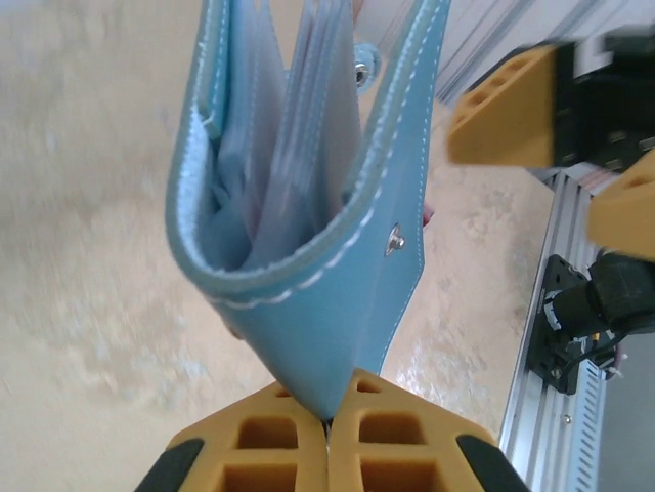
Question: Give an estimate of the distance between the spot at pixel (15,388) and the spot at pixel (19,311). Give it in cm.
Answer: 5.9 cm

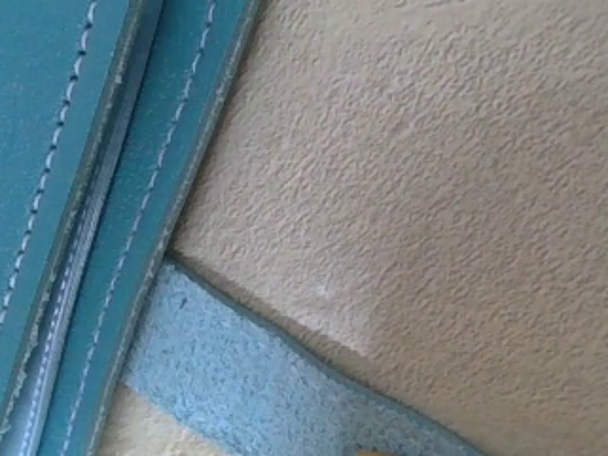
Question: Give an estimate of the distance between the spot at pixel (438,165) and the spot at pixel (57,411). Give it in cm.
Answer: 6.3 cm

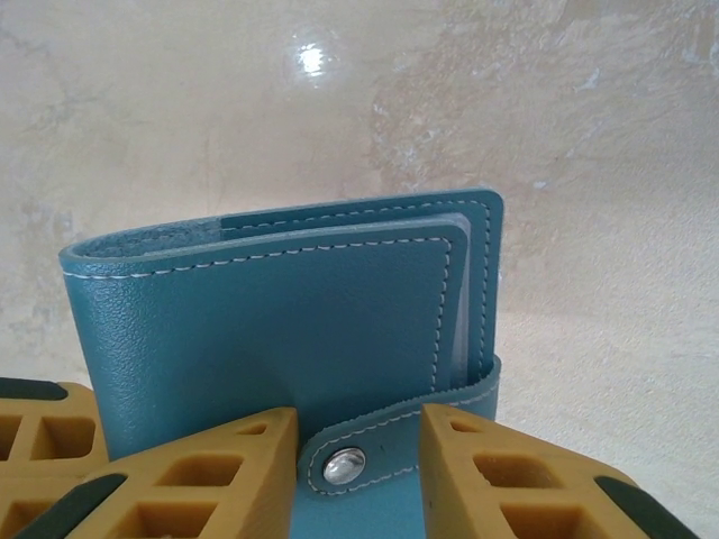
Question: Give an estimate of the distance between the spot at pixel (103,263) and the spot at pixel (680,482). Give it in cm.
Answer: 22.6 cm

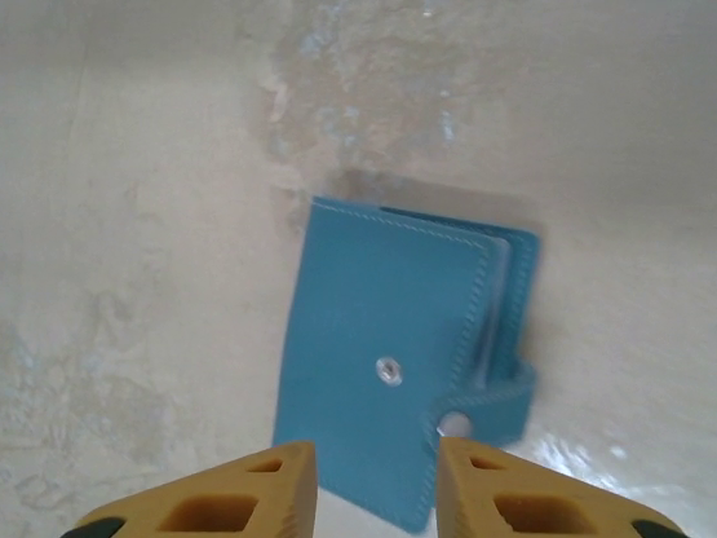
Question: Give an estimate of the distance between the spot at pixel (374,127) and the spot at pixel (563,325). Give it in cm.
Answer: 9.7 cm

